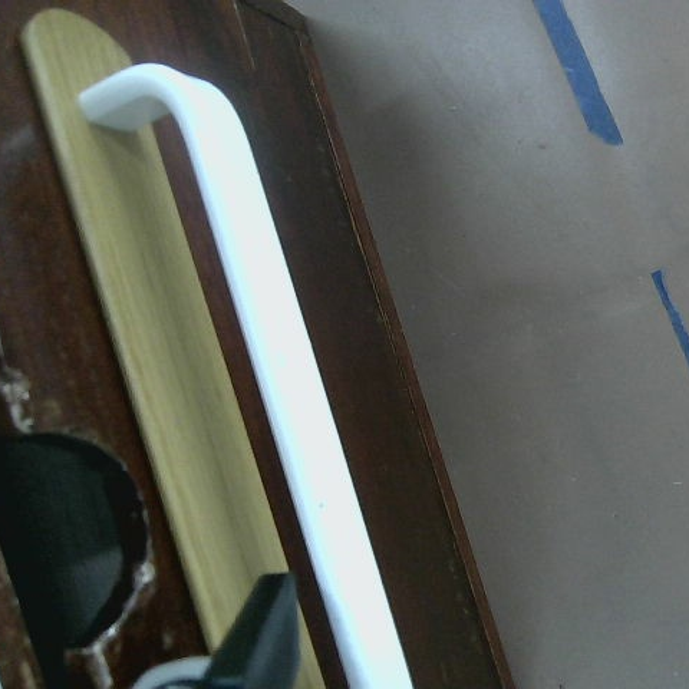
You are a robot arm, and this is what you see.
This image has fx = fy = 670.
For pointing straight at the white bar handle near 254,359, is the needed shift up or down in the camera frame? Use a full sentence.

To face the white bar handle near 254,359 head-on, the arm should shift in its camera frame up.

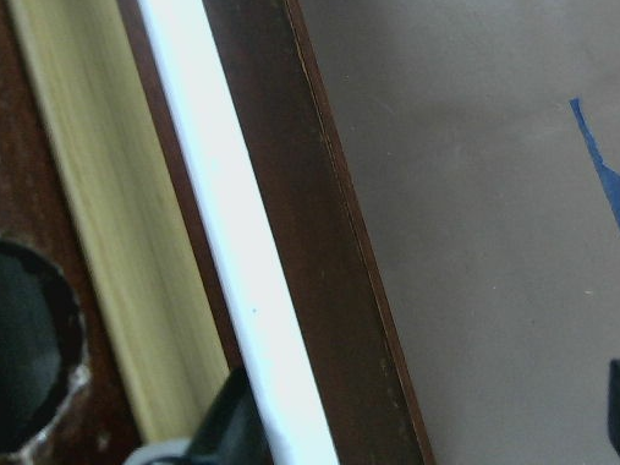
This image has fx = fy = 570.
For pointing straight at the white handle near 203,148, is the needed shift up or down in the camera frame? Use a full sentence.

To face the white handle near 203,148 head-on, the arm should shift in its camera frame up.

